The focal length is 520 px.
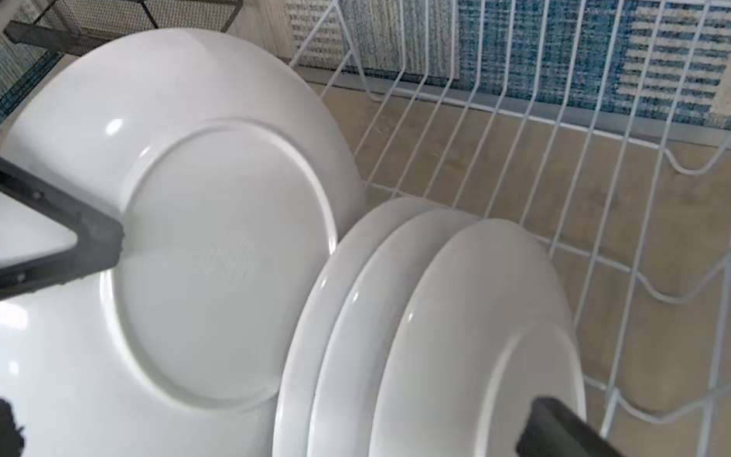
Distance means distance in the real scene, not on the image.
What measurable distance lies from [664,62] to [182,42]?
42.6 cm

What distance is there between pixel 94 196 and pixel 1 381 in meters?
0.069

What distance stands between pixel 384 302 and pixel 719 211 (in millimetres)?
336

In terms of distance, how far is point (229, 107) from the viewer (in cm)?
21.1

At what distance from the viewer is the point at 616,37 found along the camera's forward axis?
47.1 centimetres

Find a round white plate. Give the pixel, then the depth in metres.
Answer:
[179, 282], 0.202 metres

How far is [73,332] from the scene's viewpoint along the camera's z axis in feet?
0.595

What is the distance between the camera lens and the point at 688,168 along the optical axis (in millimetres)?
463

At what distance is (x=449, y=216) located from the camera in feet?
0.881

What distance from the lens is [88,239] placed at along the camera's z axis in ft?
0.561

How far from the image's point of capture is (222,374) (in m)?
0.218

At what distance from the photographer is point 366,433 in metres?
0.219

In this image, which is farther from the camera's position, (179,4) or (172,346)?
(179,4)

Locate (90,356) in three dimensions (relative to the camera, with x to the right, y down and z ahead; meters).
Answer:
(-0.101, 0.044, 0.185)

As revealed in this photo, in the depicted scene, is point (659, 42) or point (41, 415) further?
point (659, 42)

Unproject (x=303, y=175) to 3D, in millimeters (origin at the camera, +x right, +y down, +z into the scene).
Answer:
(-30, -23, 239)

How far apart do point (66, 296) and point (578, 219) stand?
0.392 metres

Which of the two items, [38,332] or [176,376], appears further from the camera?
[176,376]
